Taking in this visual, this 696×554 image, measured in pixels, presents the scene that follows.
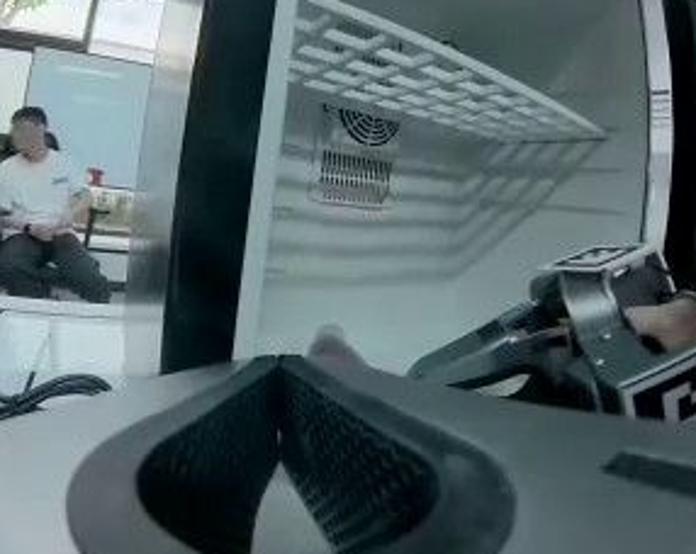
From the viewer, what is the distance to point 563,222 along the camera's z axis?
15.12 inches

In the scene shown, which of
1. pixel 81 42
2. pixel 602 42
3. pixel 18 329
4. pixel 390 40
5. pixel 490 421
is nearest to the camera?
pixel 490 421

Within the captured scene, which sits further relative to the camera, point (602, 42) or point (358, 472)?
point (602, 42)

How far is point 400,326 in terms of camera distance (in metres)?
0.460

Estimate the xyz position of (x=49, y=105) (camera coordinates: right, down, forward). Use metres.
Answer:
(-2.286, -1.230, 2.033)

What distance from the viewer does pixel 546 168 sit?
389mm

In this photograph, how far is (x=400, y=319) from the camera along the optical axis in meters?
0.460

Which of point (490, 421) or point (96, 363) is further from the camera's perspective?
point (96, 363)

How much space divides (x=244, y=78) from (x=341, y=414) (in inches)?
3.74

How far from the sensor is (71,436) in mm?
64

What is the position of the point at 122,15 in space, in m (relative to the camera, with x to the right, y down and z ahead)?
(-1.843, -2.135, 2.170)

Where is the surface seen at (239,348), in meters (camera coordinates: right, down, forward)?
(-0.033, 0.024, 0.116)

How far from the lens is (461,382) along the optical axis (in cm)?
25.3

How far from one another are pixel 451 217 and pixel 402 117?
15.4 cm

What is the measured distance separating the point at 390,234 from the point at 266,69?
33.7cm

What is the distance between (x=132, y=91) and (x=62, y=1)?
3.427ft

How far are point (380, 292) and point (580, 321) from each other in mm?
245

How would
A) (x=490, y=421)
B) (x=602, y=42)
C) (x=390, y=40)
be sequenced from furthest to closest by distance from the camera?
(x=602, y=42), (x=390, y=40), (x=490, y=421)

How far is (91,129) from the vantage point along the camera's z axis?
89.74 inches

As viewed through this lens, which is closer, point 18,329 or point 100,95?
point 18,329

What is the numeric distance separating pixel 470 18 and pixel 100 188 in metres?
3.005

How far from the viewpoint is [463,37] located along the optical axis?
39.5 cm

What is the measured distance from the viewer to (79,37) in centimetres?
204.3
